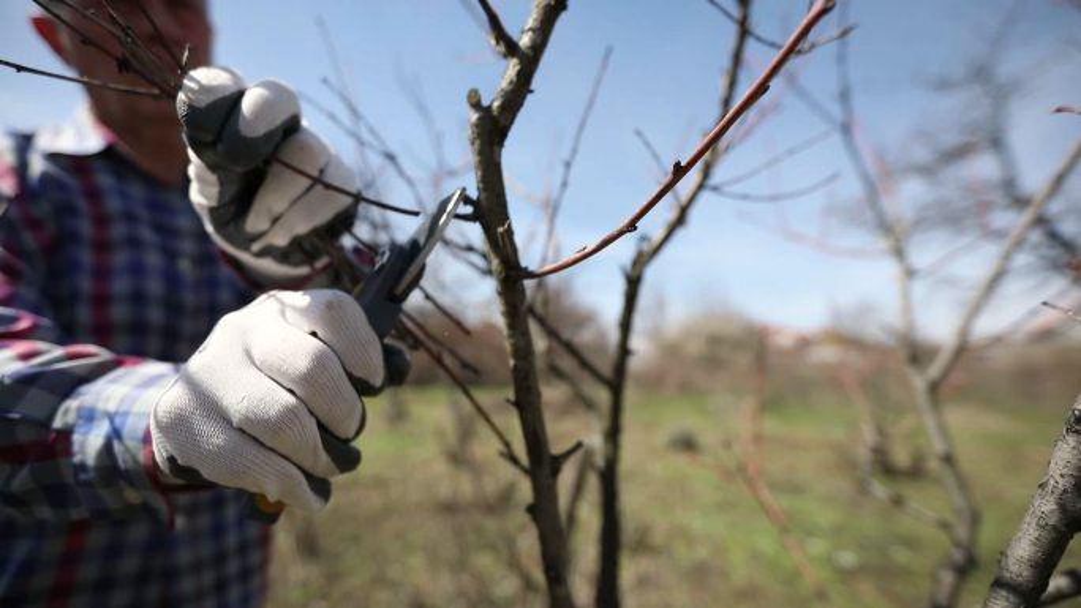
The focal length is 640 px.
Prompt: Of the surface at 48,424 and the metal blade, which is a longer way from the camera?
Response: the surface at 48,424

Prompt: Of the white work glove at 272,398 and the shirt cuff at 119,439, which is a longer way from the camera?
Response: the shirt cuff

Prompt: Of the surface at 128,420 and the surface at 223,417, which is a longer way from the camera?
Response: the surface at 128,420

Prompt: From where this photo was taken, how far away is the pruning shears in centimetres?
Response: ~33.4 cm

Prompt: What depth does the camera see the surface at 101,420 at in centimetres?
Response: ~37.5 cm

